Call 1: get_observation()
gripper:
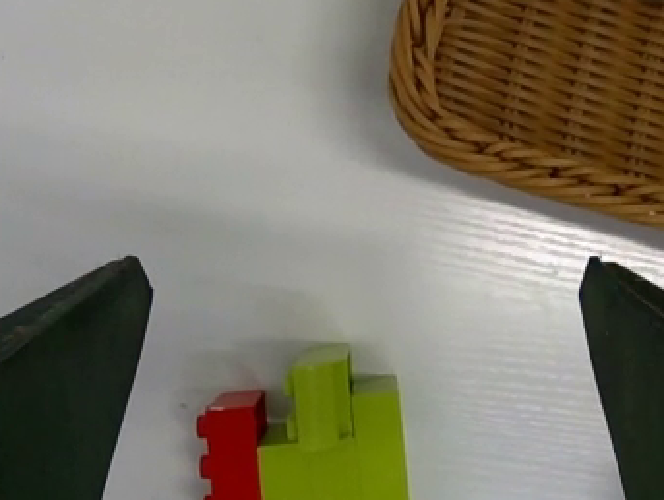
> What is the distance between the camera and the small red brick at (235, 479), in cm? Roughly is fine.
around 31 cm
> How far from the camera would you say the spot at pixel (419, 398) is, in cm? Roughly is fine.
around 33 cm
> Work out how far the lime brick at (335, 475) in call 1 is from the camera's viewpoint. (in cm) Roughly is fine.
around 30 cm
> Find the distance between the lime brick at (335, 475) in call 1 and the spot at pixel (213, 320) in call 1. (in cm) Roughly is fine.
around 8 cm
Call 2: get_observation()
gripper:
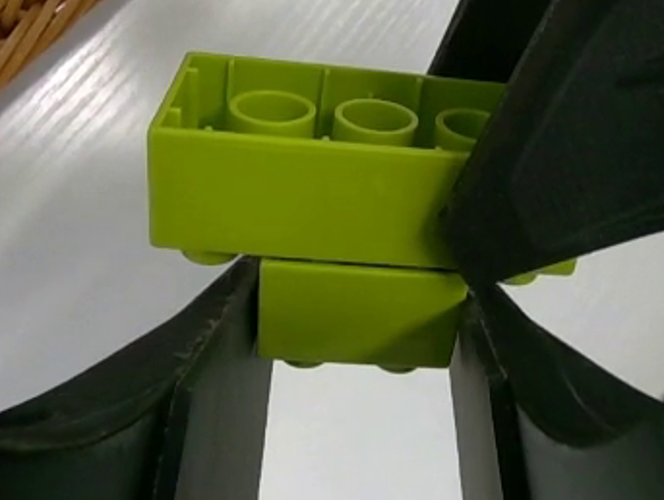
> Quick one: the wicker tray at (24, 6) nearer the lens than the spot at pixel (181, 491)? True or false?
false
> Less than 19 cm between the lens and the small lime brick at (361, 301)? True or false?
true
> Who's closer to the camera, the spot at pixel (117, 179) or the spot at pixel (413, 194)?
the spot at pixel (413, 194)
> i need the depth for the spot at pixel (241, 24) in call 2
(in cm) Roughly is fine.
around 28 cm
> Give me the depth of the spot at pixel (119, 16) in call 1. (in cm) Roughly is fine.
around 33 cm
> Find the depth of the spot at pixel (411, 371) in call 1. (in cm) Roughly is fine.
around 33 cm
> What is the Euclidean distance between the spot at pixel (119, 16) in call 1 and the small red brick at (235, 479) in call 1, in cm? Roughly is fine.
around 20 cm
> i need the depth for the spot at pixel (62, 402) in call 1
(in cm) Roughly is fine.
around 12 cm
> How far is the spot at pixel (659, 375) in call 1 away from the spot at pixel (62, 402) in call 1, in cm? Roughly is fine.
around 9 cm
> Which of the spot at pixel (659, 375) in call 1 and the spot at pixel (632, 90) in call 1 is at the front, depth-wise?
the spot at pixel (659, 375) in call 1
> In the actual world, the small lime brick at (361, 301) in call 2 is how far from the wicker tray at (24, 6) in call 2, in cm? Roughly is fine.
around 14 cm
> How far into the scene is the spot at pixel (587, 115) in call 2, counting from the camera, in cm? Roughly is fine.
around 9 cm
